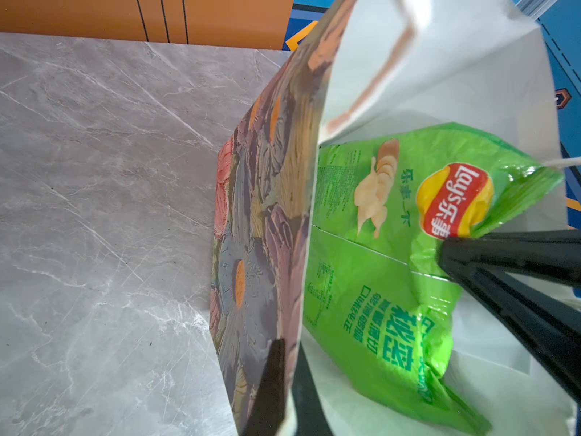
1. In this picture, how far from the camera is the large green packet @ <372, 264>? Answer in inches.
Roughly 6.5 inches.
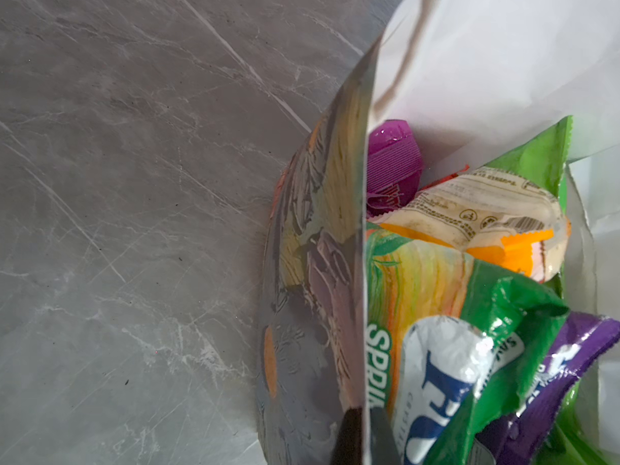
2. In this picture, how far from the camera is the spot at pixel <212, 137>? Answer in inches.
Roughly 14.3 inches.
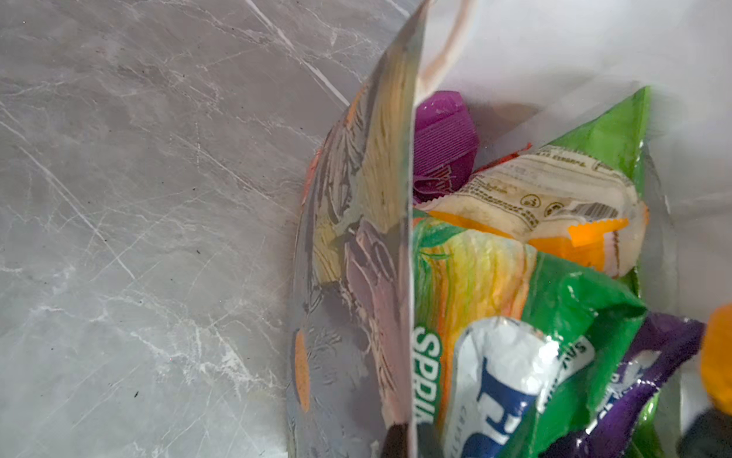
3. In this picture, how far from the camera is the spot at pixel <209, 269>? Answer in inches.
Roughly 12.8 inches.
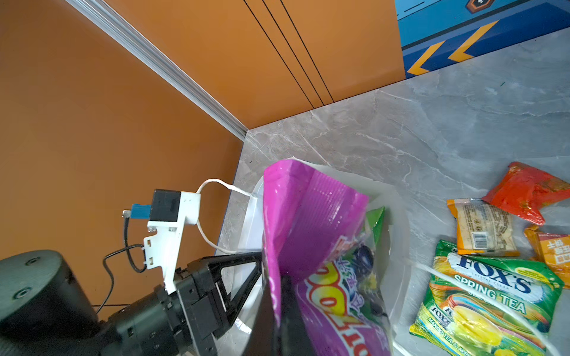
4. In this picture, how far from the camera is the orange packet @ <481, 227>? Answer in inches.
Roughly 12.3 inches.
